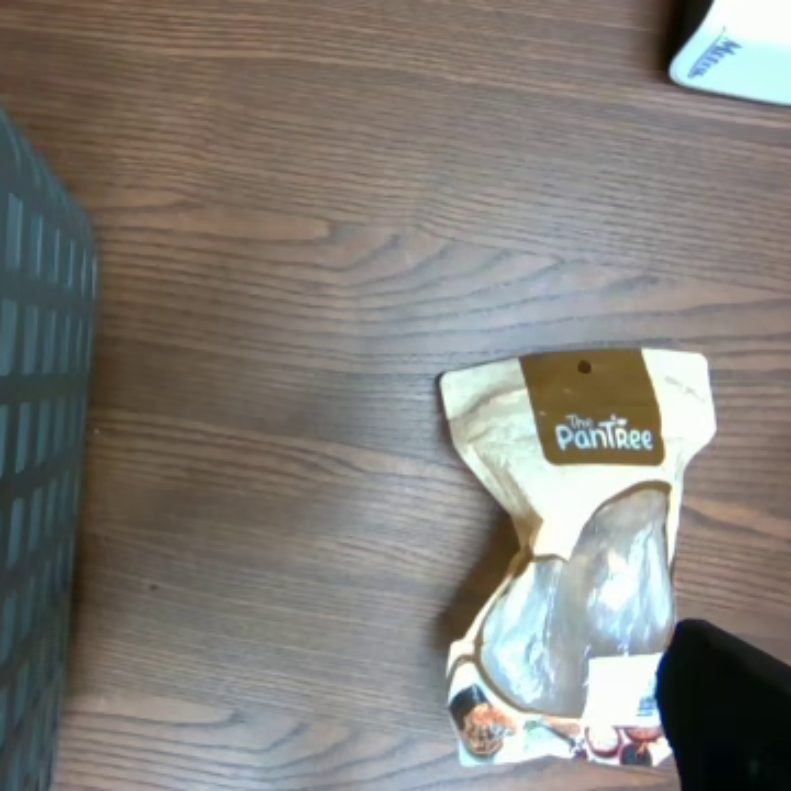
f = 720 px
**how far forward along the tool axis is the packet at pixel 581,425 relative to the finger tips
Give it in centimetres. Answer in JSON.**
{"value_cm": 26.0}

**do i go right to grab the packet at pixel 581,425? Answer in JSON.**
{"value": true}

